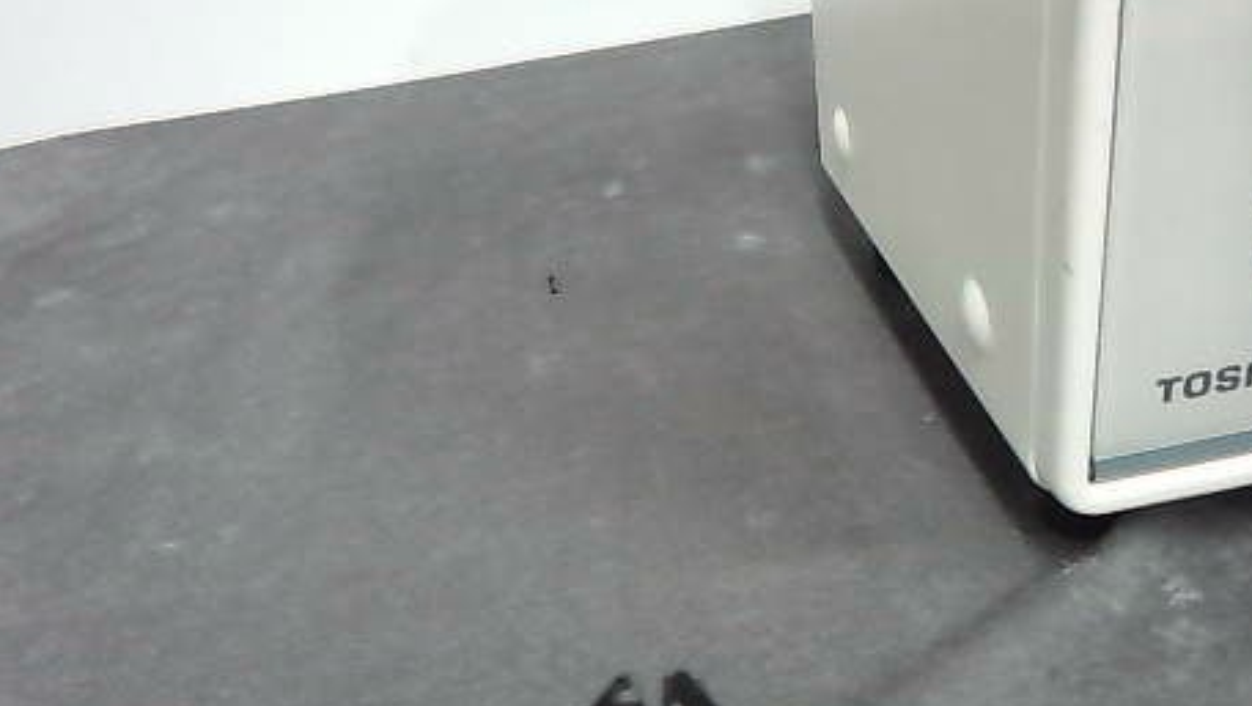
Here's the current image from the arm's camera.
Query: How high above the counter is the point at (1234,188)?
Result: 99 millimetres.
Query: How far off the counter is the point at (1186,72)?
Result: 124 millimetres.
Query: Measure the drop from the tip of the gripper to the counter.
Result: 112 millimetres.
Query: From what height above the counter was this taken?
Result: 206 millimetres.
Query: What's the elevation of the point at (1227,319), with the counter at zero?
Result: 70 millimetres.
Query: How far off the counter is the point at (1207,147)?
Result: 109 millimetres.
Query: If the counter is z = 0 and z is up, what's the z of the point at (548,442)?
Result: 0 millimetres.
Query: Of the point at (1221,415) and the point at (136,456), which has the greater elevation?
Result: The point at (1221,415).
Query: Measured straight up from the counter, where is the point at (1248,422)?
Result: 42 millimetres.
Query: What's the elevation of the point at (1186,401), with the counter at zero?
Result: 51 millimetres.
